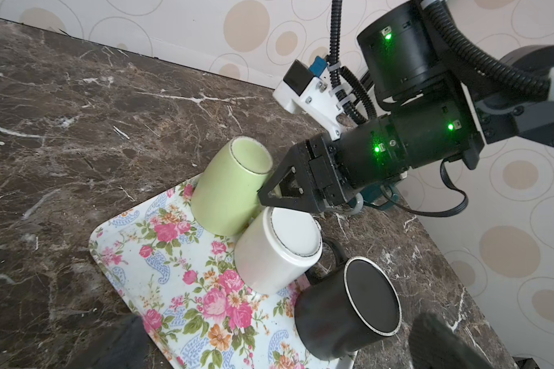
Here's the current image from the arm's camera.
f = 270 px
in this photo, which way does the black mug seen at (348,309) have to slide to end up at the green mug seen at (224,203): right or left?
left

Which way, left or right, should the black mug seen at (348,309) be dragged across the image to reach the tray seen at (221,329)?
left

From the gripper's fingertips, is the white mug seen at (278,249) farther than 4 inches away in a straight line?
Yes

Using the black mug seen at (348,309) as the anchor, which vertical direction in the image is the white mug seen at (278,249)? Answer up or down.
up

